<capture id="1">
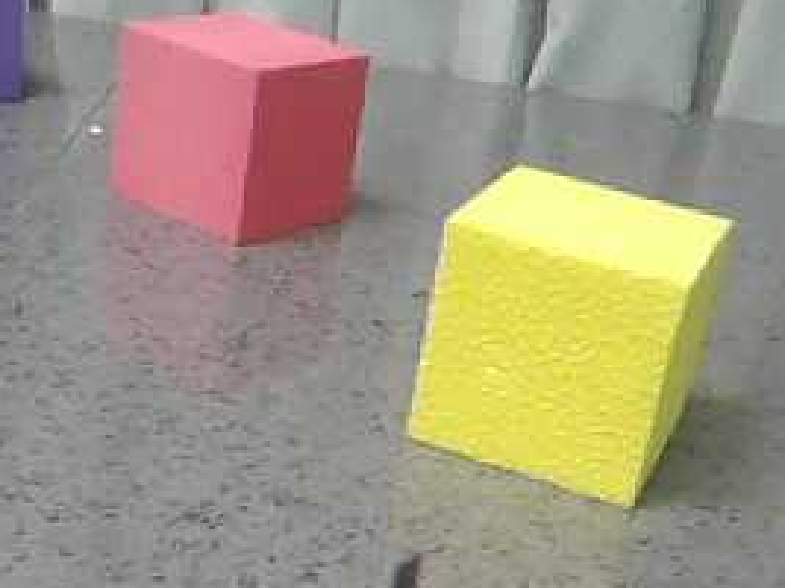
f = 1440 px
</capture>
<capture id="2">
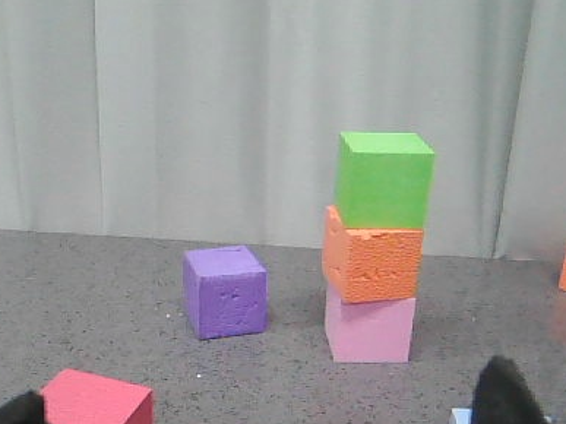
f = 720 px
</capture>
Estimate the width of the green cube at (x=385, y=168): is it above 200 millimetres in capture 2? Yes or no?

No

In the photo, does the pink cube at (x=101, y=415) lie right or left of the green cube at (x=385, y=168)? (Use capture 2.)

Left

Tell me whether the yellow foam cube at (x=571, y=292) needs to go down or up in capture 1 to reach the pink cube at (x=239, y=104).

Up

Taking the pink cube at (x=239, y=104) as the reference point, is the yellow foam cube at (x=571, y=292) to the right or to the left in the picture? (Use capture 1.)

Right

